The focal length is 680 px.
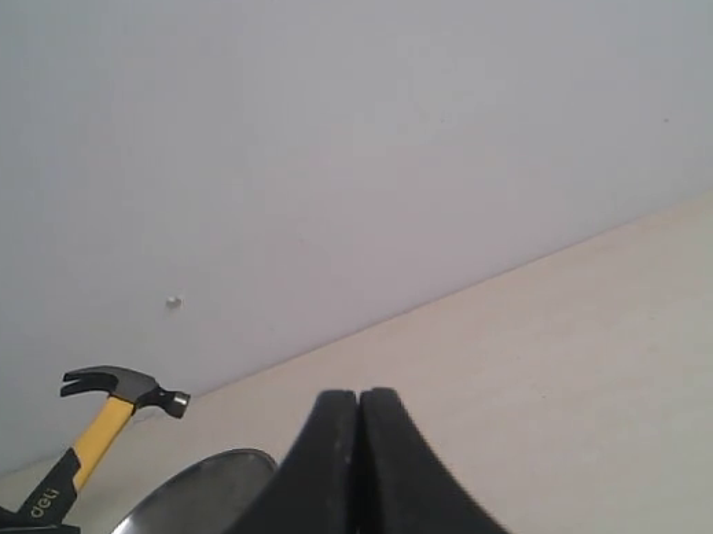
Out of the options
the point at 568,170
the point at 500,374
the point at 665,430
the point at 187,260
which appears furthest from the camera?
the point at 187,260

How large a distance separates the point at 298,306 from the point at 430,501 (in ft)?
2.19

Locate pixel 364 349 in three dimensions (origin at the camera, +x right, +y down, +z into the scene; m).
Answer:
(0.009, 0.086, 0.711)

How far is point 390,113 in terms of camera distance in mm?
619

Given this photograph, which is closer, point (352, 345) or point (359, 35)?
point (359, 35)

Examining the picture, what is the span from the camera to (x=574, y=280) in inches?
23.99

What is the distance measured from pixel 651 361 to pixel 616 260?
15.3cm

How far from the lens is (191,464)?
0.70 meters

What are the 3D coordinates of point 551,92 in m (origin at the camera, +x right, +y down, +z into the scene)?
(0.170, -0.153, 0.592)

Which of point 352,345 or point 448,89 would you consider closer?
point 448,89

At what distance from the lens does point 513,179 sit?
2.094 feet

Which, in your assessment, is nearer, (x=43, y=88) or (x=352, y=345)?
(x=43, y=88)

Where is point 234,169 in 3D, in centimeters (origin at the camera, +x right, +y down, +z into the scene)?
(-12.1, -9.7, 66.7)

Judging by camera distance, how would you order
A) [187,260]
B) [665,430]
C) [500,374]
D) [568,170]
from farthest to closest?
[187,260]
[568,170]
[500,374]
[665,430]

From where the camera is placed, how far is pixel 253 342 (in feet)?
2.55

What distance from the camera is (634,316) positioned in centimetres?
52.3

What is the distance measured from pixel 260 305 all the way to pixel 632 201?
1.297 ft

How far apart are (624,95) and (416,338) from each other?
0.29m

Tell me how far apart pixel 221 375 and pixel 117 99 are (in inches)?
13.37

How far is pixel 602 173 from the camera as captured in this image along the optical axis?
625 mm

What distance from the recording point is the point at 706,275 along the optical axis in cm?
52.0

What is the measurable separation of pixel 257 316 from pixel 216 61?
28.3cm

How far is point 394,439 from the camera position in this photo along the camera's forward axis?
0.318ft
